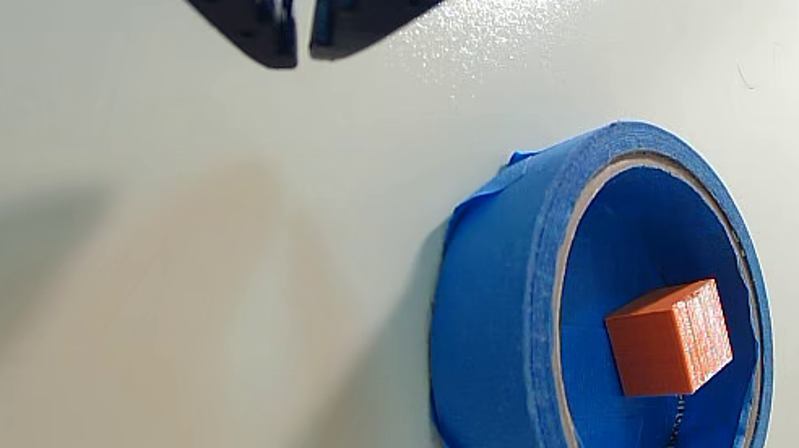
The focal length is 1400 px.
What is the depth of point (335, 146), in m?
0.161
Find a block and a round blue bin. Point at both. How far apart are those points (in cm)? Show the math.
Block: pixel (669, 340), depth ≈ 17.9 cm
Round blue bin: pixel (525, 361), depth ≈ 15.8 cm
Gap in the image plane ≈ 2.2 cm
Depth gap = 17.9 - 15.8 = 2.1 cm
Distance = √(gap in the image plane² + depth gap²) = √(2.2² + 2.1²) = 3.0 cm
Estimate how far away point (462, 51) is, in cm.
17.6
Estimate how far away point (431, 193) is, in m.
0.171
